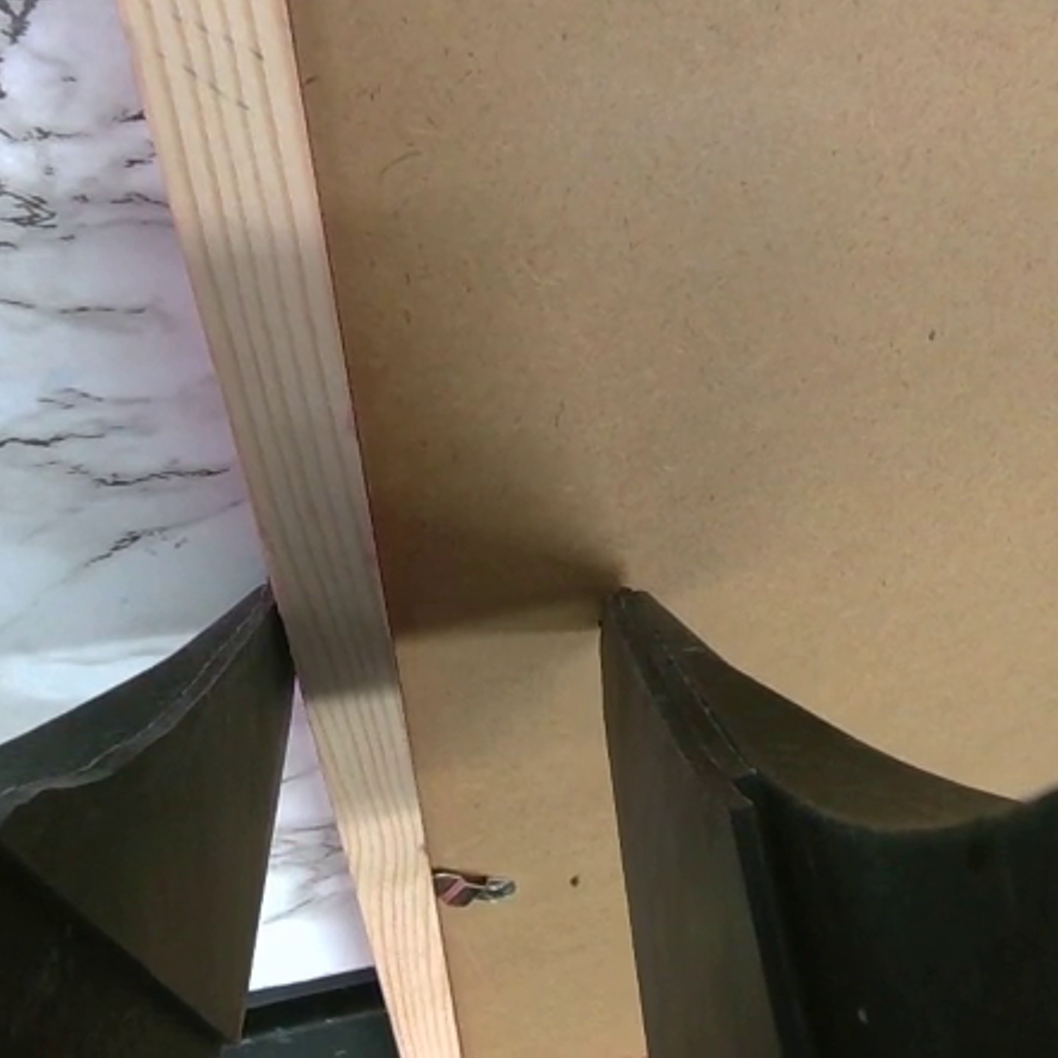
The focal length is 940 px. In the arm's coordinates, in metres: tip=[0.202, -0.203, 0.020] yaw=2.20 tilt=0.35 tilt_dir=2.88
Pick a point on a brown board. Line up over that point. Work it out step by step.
Brown board: pixel (798, 257)
Going straight down, the gripper lands at: (462, 609)
Error right in the picture ≈ 0.048 m
Error up in the picture ≈ 0.054 m
Picture right, in the arm's axes = (cos(yaw), sin(yaw)) = (cos(2.20), sin(2.20)) = (-0.589, 0.808)
Picture up, in the arm's axes = (-sin(yaw), cos(yaw)) = (-0.808, -0.589)
Move = error right · picture right + error up · picture up = 0.048 · (-0.589, 0.808) + 0.054 · (-0.808, -0.589) = (-0.072, 0.007) m
New position = tip + move = (0.202, -0.203) + (-0.072, 0.007) = (0.130, -0.196) m
Distance to move = √((-0.072)² + 0.007²) = 0.072 m
Already lined up (within 0.02 m)? 0.072 ≥ 0.02, so no
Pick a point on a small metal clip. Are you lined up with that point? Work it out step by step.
Small metal clip: pixel (458, 889)
Going straight down, the gripper lands at: (462, 609)
Error right in the picture ≈ -0.003 m
Error up in the picture ≈ -0.079 m
Picture right, in the arm's axes = (cos(yaw), sin(yaw)) = (cos(2.20), sin(2.20)) = (-0.589, 0.808)
Picture up, in the arm's axes = (-sin(yaw), cos(yaw)) = (-0.808, -0.589)
Move = error right · picture right + error up · picture up = -0.003 · (-0.589, 0.808) + (-0.079) · (-0.808, -0.589) = (0.066, 0.044) m
New position = tip + move = (0.202, -0.203) + (0.066, 0.044) = (0.268, -0.159) m
Distance to move = √(0.066² + 0.044²) = 0.079 m
Lined up (within 0.02 m)? 0.079 ≥ 0.02, so no
